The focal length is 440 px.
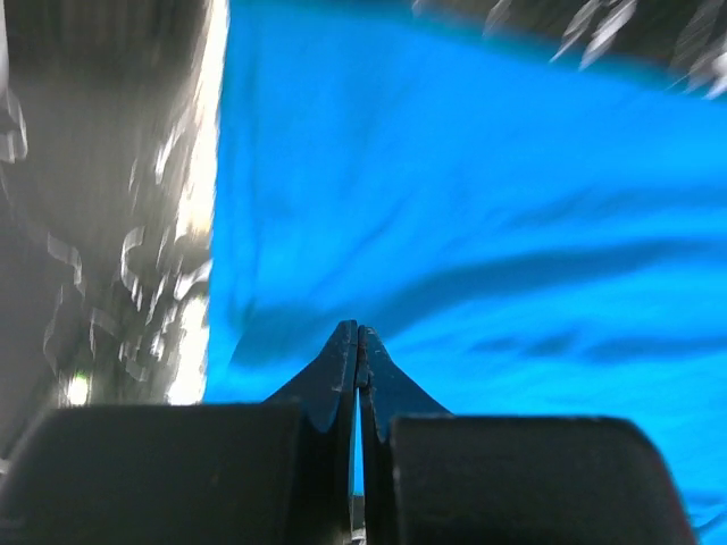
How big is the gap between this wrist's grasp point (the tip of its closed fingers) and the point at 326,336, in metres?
0.08

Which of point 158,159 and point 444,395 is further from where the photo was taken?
point 444,395

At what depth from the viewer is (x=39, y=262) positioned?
193 millimetres

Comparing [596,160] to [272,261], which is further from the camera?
[272,261]

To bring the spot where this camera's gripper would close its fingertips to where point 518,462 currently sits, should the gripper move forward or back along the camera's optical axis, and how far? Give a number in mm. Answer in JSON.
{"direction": "back", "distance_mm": 118}

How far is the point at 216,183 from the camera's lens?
0.17 meters

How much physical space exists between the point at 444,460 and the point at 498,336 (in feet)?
0.70

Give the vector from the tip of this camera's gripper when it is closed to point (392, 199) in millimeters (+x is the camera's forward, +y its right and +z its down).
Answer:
(31, 13, -51)

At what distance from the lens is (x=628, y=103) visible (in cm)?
16.1

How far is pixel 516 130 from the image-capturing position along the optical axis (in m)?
0.16

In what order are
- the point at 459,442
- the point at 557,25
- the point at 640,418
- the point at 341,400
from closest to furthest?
the point at 459,442 < the point at 341,400 < the point at 557,25 < the point at 640,418

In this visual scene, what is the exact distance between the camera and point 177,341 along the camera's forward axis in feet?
0.74

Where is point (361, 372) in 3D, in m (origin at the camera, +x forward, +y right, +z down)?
(0.098, -0.001, 0.021)

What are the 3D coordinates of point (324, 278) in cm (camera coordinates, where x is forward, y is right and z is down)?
(20.4, -1.9, 0.1)

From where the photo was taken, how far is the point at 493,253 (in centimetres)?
19.9

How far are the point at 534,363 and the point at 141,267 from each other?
0.685ft

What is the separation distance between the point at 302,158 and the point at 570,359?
0.18 metres

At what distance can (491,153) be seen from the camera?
169 millimetres

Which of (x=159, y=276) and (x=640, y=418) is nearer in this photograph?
(x=159, y=276)

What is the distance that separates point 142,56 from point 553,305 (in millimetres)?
205

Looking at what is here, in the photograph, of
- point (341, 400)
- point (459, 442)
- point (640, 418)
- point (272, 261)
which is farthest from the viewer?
point (640, 418)

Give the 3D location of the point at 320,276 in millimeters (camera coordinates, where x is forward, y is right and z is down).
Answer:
(203, -20, 0)

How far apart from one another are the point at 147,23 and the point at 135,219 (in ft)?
0.25

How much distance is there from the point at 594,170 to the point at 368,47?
101 mm

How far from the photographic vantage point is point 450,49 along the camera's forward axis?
148 mm

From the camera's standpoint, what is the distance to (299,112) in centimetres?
15.8

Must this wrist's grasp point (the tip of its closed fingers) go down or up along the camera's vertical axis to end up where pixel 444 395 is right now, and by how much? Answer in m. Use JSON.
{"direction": "down", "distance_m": 0.051}
